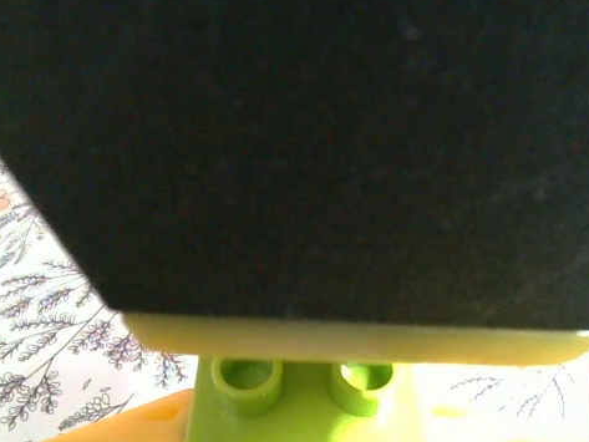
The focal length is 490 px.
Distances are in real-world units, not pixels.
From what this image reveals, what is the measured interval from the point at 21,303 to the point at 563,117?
9.30 inches

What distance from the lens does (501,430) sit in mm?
71

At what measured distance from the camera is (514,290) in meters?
0.033

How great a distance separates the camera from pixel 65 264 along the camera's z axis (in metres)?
0.233

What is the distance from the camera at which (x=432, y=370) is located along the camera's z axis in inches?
7.52

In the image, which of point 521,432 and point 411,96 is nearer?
point 411,96

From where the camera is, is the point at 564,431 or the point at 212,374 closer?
the point at 212,374

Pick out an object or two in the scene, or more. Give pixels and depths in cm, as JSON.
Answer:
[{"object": "lime-green brick", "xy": [300, 427], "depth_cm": 6.2}]

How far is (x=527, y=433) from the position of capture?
0.069 m

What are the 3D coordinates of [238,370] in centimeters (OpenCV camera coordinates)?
(-0.8, 2.1, 6.9)

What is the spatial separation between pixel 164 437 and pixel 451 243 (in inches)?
2.27

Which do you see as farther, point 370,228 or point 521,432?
point 521,432

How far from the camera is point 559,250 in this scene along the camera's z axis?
0.031 m

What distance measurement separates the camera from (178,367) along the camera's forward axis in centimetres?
19.0

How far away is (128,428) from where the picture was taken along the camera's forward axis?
7.3cm

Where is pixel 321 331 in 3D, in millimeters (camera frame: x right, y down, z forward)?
(2, 9, 39)

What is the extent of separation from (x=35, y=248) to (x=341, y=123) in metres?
0.253
